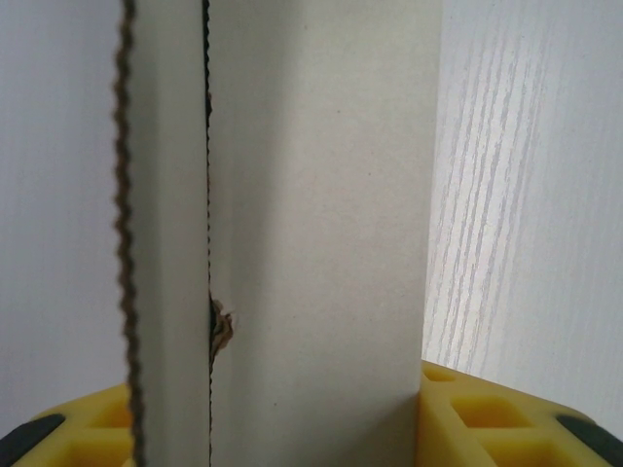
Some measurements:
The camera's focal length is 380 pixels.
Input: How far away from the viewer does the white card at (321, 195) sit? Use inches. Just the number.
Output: 2.6
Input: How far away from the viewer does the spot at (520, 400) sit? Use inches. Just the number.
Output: 2.7
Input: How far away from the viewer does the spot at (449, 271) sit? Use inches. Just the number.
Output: 6.5
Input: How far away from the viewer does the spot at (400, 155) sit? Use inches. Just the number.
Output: 2.7
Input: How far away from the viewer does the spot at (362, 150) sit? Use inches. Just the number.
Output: 2.6
